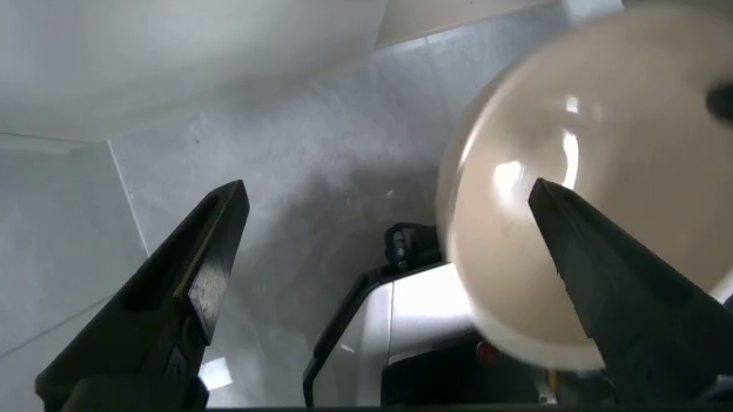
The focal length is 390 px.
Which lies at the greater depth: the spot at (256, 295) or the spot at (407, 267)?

The spot at (256, 295) is the more distant one.

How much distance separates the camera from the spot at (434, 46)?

The camera is 24.6 in from the spot at (434, 46).

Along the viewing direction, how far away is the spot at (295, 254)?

The camera is 25.4 in from the spot at (295, 254).

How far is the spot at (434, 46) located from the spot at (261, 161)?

About 13.3 in, straight-line.

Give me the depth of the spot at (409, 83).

Somewhere near 24.8 in.

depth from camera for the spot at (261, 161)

I'd say 24.3 in.

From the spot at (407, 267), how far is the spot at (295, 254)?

Just about 10.4 in.

